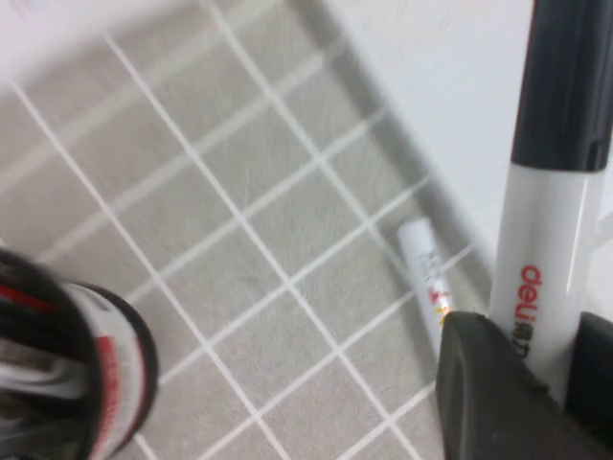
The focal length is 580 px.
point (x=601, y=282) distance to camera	26.7 cm
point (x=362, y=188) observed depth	28.5 cm
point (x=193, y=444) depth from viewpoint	26.8 cm
